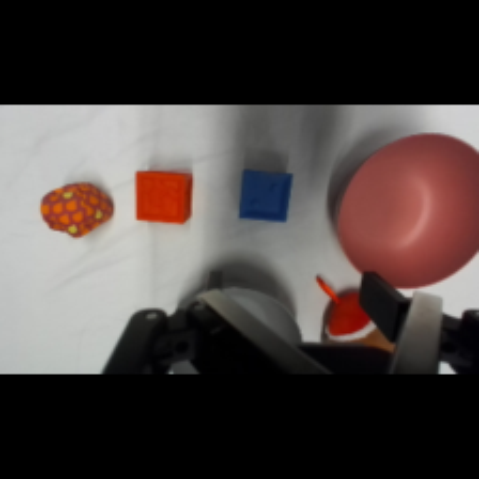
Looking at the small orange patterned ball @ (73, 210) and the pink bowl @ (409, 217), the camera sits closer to the small orange patterned ball.
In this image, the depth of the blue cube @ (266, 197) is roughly 0.30 m.
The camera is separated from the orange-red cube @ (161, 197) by 0.30 m.
